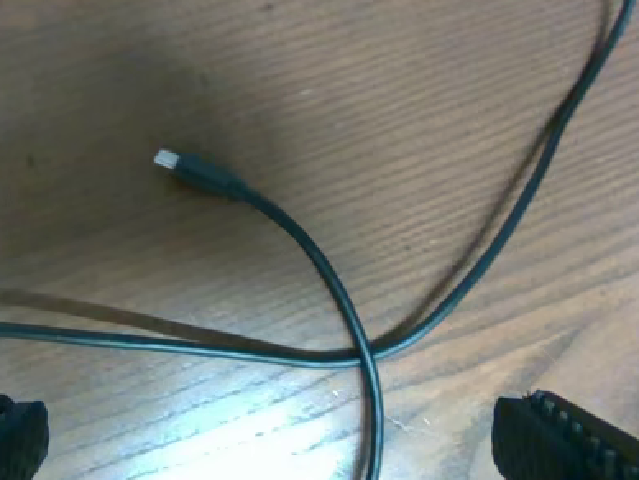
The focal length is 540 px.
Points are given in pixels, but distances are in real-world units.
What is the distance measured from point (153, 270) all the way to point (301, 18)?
0.11 m

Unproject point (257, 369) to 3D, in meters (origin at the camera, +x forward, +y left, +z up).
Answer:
(0.190, 0.023, -0.046)

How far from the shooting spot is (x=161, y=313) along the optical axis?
0.599 feet

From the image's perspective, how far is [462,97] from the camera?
223 mm

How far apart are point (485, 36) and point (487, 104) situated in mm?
29

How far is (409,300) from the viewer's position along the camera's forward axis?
0.21 m

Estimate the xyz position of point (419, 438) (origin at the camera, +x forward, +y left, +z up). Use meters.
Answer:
(0.205, -0.037, -0.075)

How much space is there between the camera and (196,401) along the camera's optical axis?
0.18 m

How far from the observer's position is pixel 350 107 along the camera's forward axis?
8.22 inches

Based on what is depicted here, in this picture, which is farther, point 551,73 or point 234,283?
point 551,73

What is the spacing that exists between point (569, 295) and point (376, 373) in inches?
3.58

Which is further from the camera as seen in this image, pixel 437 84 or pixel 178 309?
pixel 437 84

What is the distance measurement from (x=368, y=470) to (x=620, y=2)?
0.750 ft

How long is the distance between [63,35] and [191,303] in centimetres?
10.6

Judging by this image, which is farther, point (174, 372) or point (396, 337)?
point (396, 337)

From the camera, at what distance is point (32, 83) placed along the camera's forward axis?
0.580 feet

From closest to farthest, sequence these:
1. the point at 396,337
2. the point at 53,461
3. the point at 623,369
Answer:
the point at 53,461 < the point at 396,337 < the point at 623,369

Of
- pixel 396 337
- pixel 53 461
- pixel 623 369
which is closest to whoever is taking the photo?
pixel 53 461

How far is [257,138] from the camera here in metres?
0.20

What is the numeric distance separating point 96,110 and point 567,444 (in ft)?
0.56

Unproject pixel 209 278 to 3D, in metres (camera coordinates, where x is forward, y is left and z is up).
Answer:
(0.188, 0.040, -0.014)

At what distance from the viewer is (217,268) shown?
0.621 feet

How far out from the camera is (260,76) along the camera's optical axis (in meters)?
0.20
